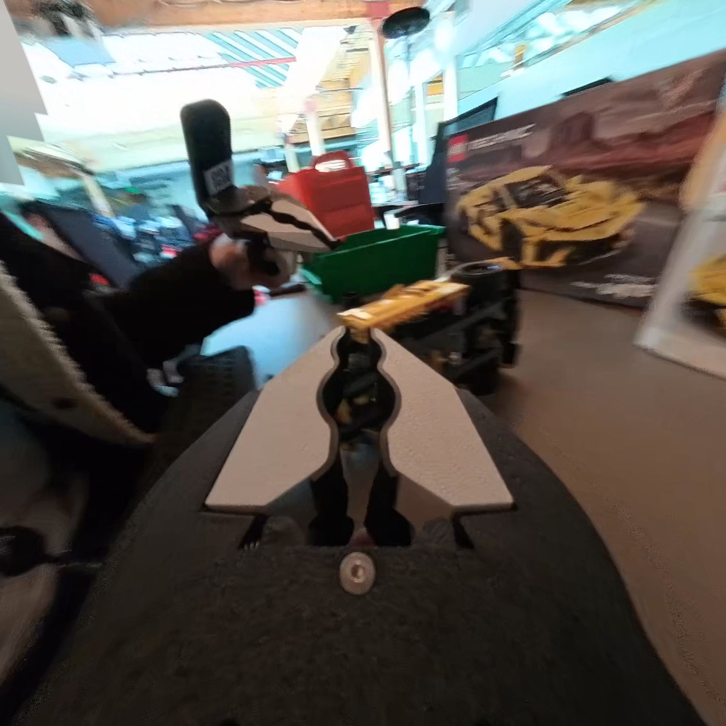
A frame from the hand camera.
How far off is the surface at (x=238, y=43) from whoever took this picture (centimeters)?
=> 437.2 cm.
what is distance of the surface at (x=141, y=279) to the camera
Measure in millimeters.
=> 388 mm.
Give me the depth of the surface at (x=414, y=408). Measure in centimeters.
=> 8.8 cm.
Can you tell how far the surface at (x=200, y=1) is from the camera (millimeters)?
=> 3607 mm.
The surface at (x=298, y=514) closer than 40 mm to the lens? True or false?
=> False.
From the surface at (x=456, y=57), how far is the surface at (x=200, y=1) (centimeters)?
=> 364.1 cm.
